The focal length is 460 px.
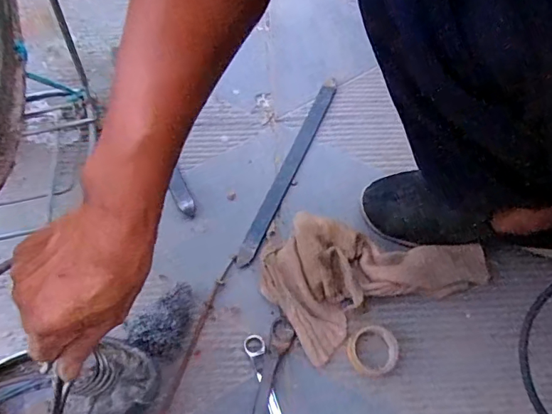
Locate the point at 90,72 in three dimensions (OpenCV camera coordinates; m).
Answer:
(-0.260, -0.189, 0.644)

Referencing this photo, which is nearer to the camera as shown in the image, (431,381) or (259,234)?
(431,381)

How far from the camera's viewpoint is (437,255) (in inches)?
19.85

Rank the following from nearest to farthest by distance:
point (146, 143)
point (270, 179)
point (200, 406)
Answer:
point (146, 143) < point (200, 406) < point (270, 179)

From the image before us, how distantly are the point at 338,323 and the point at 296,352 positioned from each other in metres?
0.055

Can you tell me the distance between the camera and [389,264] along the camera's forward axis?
0.499 meters

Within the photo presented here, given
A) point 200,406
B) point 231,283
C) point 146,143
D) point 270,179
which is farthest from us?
point 270,179

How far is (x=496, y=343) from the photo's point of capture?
0.498 meters

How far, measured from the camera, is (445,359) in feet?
1.621

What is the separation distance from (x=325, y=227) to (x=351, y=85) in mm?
237

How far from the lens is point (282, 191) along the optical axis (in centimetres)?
57.3

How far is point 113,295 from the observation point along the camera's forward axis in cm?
29.5

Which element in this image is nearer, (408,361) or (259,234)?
(408,361)

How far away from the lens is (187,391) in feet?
1.572

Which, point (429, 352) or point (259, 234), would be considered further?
point (259, 234)

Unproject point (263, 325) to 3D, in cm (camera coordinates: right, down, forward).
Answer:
(-1.4, 13.1, 50.8)

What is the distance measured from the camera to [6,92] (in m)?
0.471

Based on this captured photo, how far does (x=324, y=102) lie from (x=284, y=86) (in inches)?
2.45

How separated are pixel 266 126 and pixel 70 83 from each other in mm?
280

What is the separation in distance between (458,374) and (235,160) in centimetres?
35.9

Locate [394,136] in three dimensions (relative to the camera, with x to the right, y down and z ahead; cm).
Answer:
(15.5, -9.3, 60.3)

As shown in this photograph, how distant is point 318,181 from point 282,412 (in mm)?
271

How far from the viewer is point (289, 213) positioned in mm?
563
